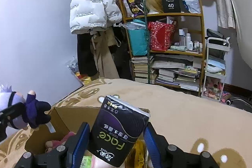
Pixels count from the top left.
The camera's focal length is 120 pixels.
1. To pick up the black tissue pack at 118,130, how wide is it across, in millimetres? Just the number.
43
2. Figure out whether the box at 70,114 or the black tissue pack at 118,130 is nearer the camera.
black tissue pack
3. Depth of the beige patterned blanket at 195,120 from the viewer, in millimetres? Just the number.
298
